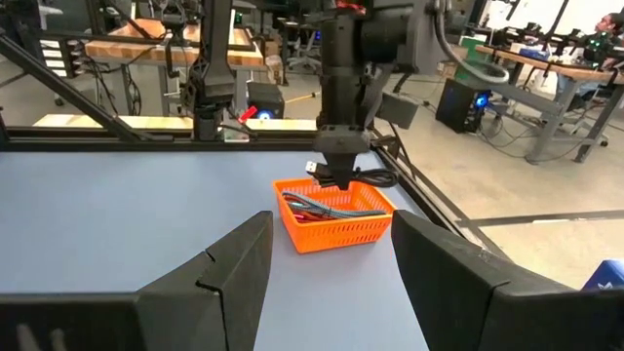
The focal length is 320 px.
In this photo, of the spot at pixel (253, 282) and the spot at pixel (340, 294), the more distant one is the spot at pixel (340, 294).
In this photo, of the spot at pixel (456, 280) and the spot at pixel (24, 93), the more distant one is the spot at pixel (24, 93).
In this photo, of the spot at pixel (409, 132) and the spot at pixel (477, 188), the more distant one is the spot at pixel (409, 132).
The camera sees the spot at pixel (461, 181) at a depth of 228 centimeters.
